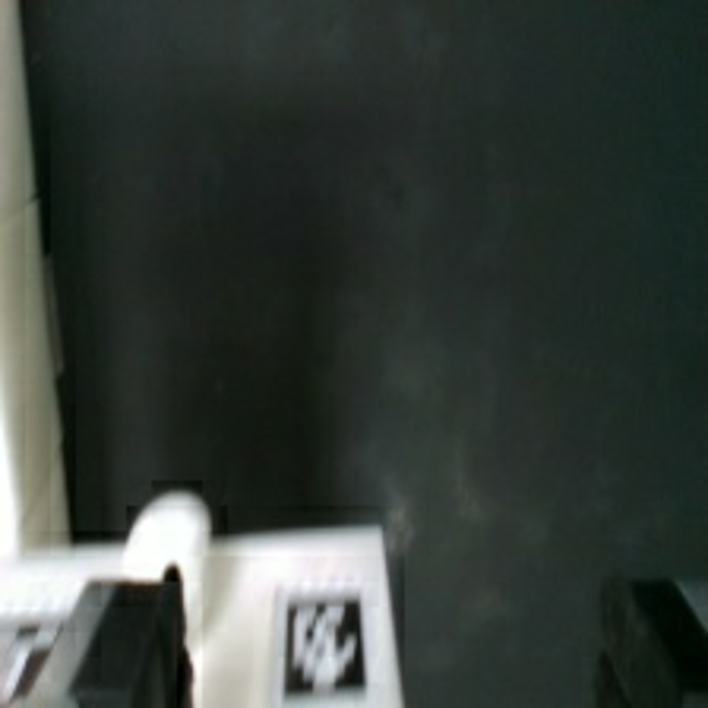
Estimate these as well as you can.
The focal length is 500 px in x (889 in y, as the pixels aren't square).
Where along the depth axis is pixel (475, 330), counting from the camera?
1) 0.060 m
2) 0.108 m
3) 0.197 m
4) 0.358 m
3
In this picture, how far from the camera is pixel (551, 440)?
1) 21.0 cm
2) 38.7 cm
1
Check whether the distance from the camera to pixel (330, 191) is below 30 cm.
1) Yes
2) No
1
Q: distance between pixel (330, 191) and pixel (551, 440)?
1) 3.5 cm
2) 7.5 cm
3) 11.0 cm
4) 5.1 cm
3
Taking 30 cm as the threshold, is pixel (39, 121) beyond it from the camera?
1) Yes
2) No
2
